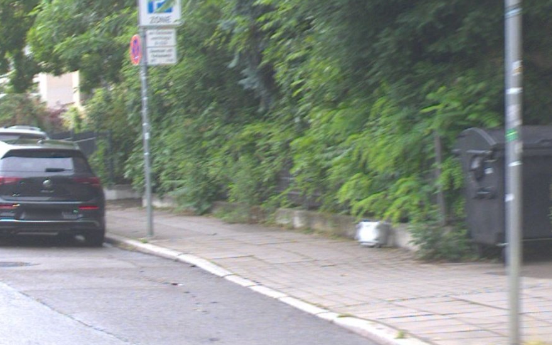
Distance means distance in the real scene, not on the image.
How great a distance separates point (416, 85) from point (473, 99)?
0.70m

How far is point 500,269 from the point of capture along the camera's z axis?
2360 centimetres

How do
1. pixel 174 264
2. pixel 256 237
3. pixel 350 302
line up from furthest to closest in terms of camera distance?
pixel 256 237
pixel 174 264
pixel 350 302

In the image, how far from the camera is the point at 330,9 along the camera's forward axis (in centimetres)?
2417

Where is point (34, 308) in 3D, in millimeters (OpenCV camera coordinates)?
(-2346, 1311, 20970)

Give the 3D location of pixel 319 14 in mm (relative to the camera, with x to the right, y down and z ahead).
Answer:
(492, -1758, 24177)

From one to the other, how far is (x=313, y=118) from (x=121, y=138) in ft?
62.6

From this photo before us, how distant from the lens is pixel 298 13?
29942mm

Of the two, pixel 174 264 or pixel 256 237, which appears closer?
pixel 174 264

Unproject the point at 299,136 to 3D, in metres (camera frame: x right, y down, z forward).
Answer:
(0.34, -0.51, 31.09)

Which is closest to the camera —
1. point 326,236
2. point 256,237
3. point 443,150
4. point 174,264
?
point 443,150

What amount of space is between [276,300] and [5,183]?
27.5 ft

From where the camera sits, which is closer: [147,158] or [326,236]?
[326,236]

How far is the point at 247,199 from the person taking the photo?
34.0 metres

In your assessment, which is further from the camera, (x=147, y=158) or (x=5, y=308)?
(x=147, y=158)

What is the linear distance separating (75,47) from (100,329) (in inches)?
787

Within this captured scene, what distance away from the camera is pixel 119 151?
1711 inches

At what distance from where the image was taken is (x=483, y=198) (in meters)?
22.9

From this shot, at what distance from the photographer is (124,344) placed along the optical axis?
17.3m

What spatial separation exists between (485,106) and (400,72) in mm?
1000

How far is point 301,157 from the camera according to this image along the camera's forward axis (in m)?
30.6

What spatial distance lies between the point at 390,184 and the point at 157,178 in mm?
14388

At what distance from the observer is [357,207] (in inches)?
993
